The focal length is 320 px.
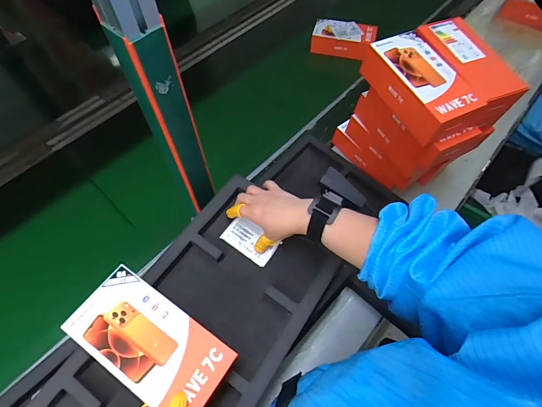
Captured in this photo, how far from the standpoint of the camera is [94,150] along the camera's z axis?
128.6 cm

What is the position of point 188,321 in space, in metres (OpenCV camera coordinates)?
(-0.095, 0.137, 0.367)

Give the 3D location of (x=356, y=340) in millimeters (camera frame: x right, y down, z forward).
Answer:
(155, 249, 576)

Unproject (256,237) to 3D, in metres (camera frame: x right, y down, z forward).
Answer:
(-0.024, 0.054, 0.499)

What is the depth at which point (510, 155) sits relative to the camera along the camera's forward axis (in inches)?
37.80

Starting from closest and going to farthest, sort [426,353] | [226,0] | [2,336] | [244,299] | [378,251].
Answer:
[426,353] → [378,251] → [244,299] → [2,336] → [226,0]

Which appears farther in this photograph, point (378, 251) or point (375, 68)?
point (375, 68)

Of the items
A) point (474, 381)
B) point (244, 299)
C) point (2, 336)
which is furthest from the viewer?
point (2, 336)

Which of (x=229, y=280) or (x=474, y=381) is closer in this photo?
(x=474, y=381)

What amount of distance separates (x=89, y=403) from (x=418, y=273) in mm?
403

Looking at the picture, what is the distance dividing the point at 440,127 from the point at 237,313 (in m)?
0.393

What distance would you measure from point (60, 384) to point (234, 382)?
0.208m

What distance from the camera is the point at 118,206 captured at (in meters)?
0.697

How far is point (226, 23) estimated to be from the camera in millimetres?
999

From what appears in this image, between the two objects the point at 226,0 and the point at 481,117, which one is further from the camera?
the point at 226,0

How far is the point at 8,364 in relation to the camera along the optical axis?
655mm

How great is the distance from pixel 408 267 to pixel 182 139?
313 mm

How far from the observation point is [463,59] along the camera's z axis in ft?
1.616

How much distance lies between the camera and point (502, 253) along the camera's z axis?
0.264 metres

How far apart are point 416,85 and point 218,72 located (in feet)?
2.096

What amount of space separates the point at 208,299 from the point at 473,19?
1114 millimetres

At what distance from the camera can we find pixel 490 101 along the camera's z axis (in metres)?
0.455

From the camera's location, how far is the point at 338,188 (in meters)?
0.425
